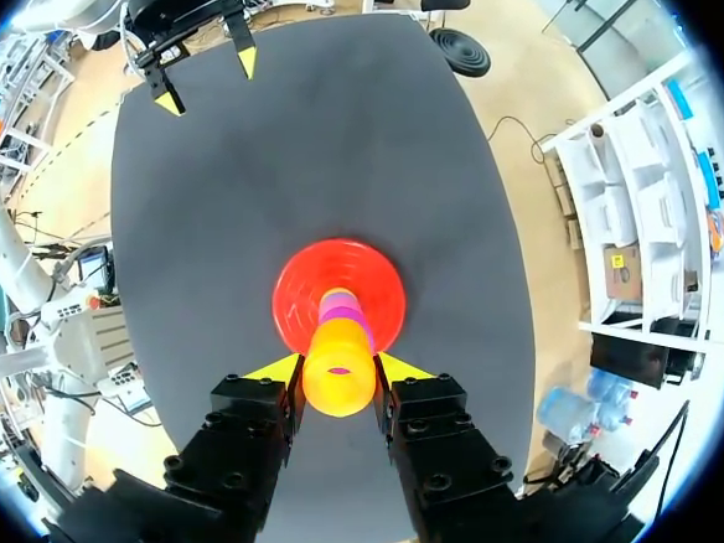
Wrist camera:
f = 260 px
1. Roughly how far is the spot at (522, 412) from the spot at (267, 228) in the actual scene?
Around 53.0 cm.
2. Distance of the spot at (267, 228) from the lens?
Around 33.4 cm.
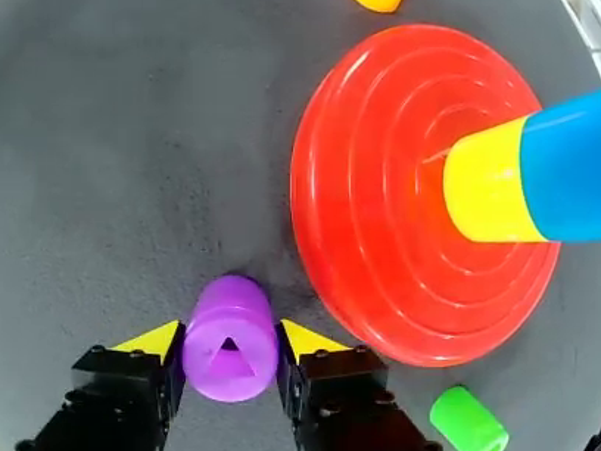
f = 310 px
3. Roughly how far is the spot at (355, 326) from the spot at (3, 152) in the actual scene?
Around 20.5 cm.
4. Distance of the spot at (385, 19) from the lens?
Around 13.7 cm.
